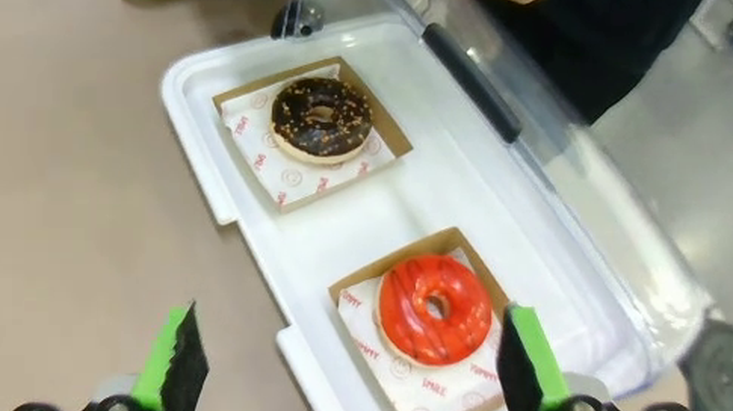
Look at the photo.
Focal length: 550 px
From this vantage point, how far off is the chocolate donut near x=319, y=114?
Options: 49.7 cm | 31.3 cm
49.7 cm
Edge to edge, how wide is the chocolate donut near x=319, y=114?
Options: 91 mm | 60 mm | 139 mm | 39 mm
91 mm
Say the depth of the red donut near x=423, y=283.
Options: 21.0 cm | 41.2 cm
41.2 cm
